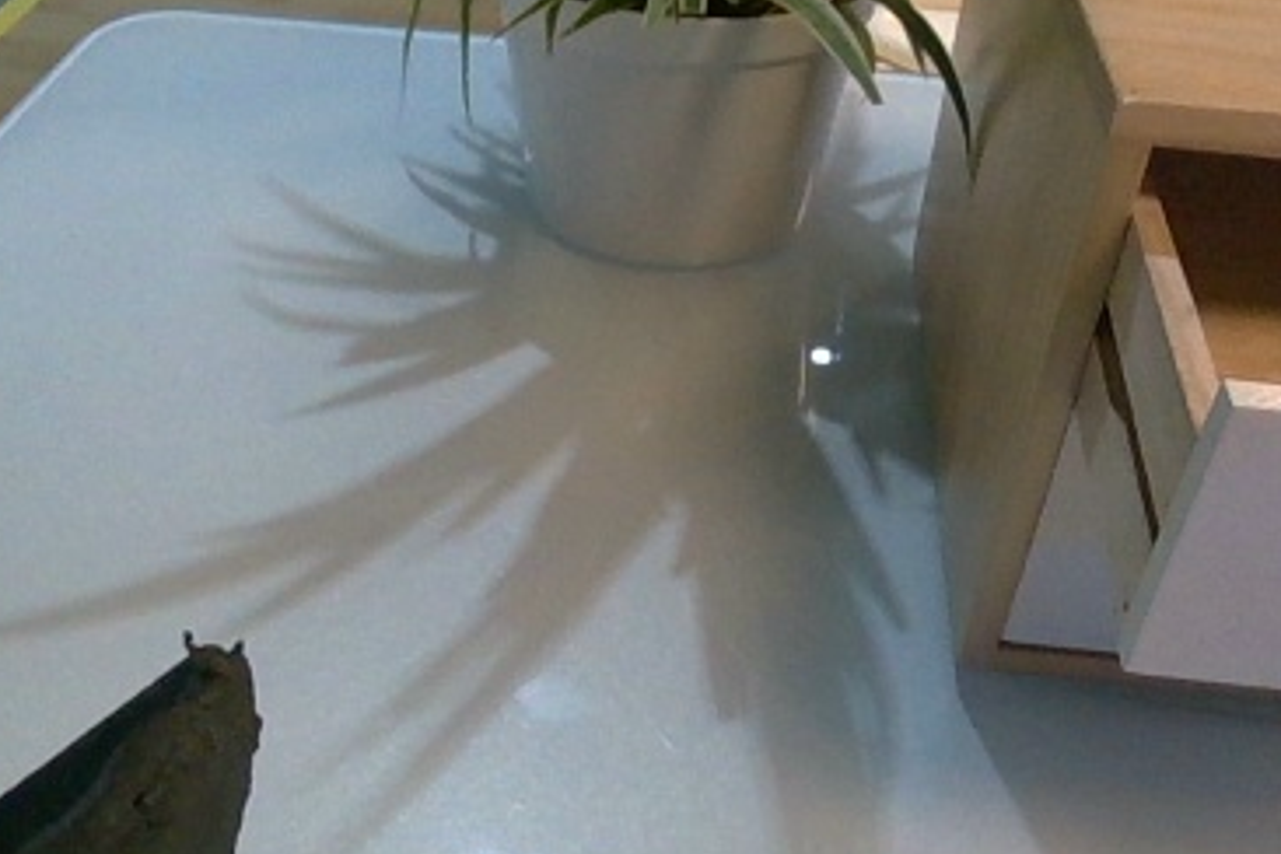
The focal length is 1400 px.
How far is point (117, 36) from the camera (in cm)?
82.0
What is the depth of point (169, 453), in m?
0.537
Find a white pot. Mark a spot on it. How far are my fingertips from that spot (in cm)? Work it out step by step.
Where the fingertips would meet: pixel (796, 706), depth ≈ 10.2 cm
White pot: pixel (670, 131), depth ≈ 59.2 cm
Forward = object depth - fingertip depth = 59.2 - 10.2 = 49.0 cm
Right of the fingertips ≈ -1.0 cm
Down from the fingertips ≈ -14.0 cm
Distance = √(forward² + right² + down²) = √(49.0² + (-1.0)² + (-14.0)²) = 51.0 cm
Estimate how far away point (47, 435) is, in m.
0.542
